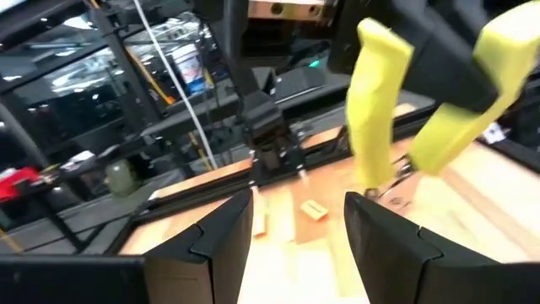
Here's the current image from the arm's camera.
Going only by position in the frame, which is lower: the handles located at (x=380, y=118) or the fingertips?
The fingertips

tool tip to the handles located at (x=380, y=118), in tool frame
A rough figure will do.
Right by 3 cm / up by 3 cm / forward by 1 cm

